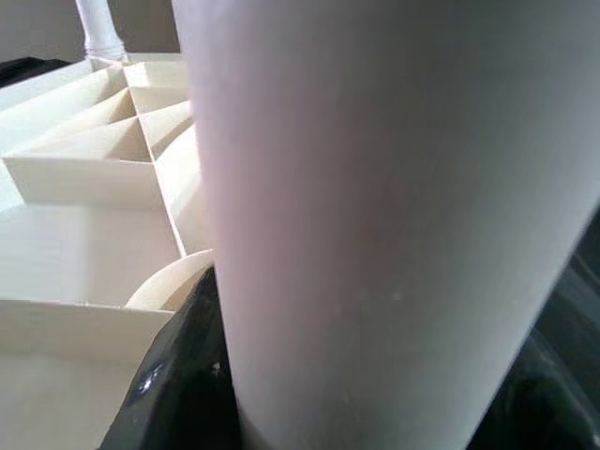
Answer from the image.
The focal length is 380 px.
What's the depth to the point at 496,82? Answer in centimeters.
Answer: 3.9 centimeters
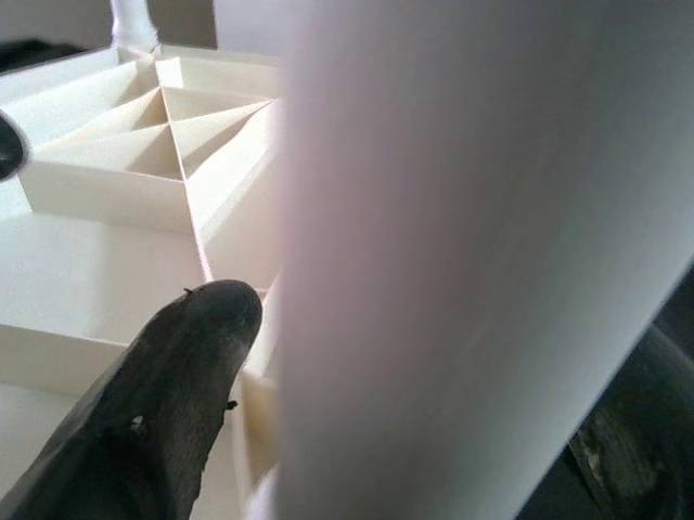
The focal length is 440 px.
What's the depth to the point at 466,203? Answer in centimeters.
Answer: 6.6 centimeters
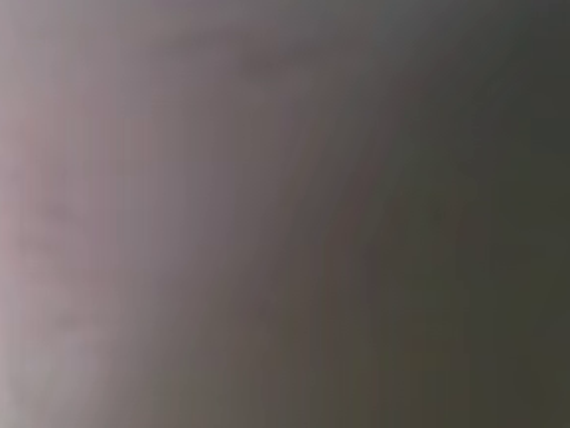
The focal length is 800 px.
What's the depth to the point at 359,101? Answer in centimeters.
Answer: 4.8 centimeters
